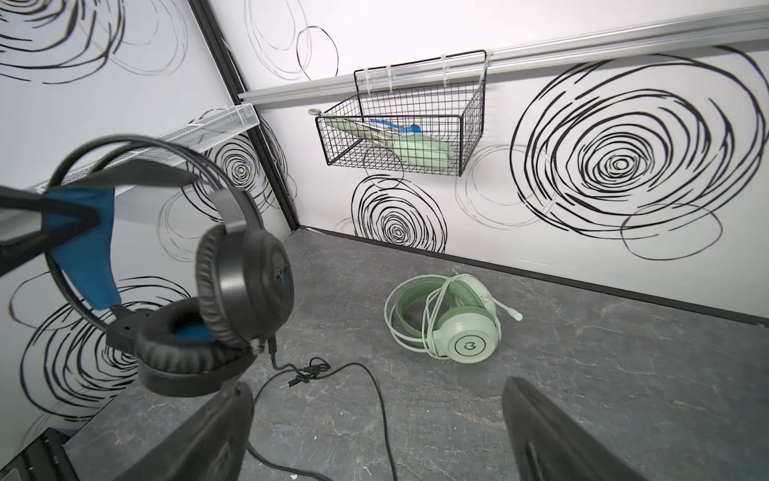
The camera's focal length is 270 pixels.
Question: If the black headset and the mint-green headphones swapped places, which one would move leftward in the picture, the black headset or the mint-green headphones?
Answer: the mint-green headphones

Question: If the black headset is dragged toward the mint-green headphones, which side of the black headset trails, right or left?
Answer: left

